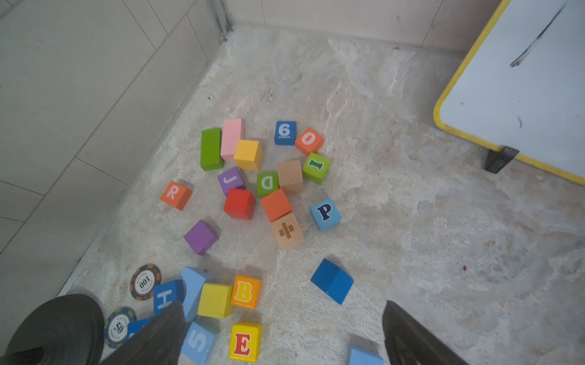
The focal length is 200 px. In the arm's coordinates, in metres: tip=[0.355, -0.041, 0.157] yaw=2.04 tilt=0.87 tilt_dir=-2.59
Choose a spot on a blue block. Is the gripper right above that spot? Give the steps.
Blue block: at (326, 214)
Spot straight below the gripper: (299, 291)
Offset right in the image ≈ 0.034 m
Offset up in the image ≈ 0.077 m
Image right, in the arm's axes = (cos(yaw), sin(yaw)) = (cos(2.04), sin(2.04)) = (-0.452, 0.892)
Image up, in the arm's axes = (-sin(yaw), cos(yaw)) = (-0.892, -0.452)
Move = offset right × image right + offset up × image up = 0.034 × (-0.452, 0.892) + 0.077 × (-0.892, -0.452) = (-0.084, -0.004) m
Goal = tip + move = (0.355, -0.041) + (-0.084, -0.004) = (0.271, -0.045) m
Distance to move = √((-0.084)² + (-0.004)²) = 0.084 m
Lined up (within 0.02 m)? 0.084 ≥ 0.02, so no
